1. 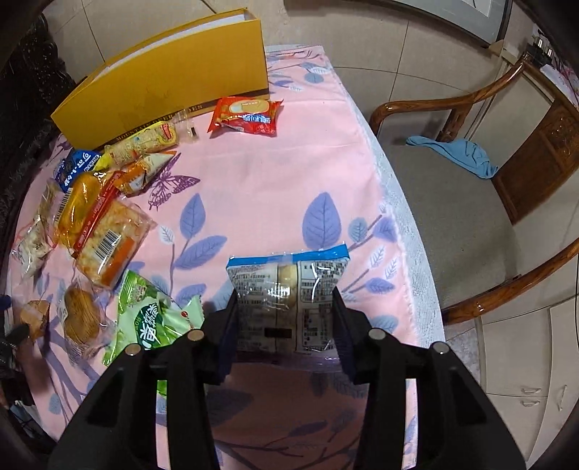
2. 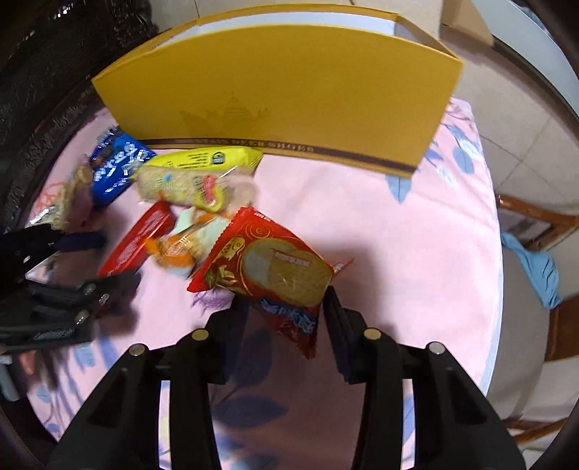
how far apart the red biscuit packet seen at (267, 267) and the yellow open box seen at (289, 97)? 5.3 inches.
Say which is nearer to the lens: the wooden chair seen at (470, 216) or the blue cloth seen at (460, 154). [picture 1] The wooden chair.
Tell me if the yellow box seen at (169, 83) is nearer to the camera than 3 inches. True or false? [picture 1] False.
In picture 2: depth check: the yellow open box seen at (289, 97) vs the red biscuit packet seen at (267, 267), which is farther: The yellow open box.
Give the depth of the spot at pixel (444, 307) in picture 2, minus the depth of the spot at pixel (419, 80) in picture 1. -13.3 inches.
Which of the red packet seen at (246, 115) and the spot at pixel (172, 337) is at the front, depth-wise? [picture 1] The spot at pixel (172, 337).
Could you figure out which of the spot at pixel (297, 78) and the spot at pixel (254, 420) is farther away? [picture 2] The spot at pixel (297, 78).
